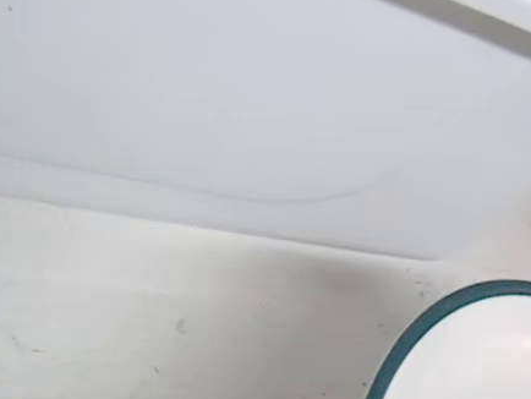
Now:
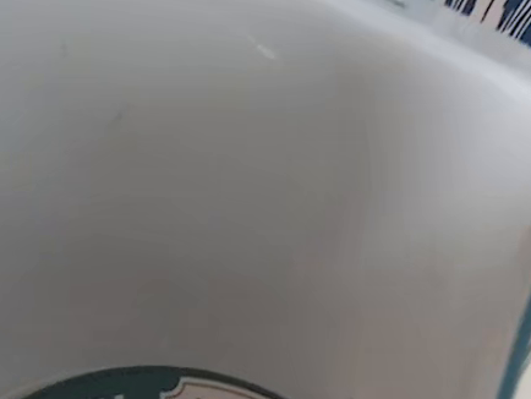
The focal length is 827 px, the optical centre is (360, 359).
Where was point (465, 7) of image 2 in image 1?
out of view
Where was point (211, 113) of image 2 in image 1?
out of view
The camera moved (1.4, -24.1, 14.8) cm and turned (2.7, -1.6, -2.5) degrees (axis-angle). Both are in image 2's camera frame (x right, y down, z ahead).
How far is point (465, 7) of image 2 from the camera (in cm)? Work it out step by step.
Match in image 1: out of view, so can't triangulate
Depth by eye ≈ 28.0 cm
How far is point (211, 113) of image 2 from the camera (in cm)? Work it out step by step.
Match in image 1: out of view, so can't triangulate
Depth by eye ≈ 23.8 cm
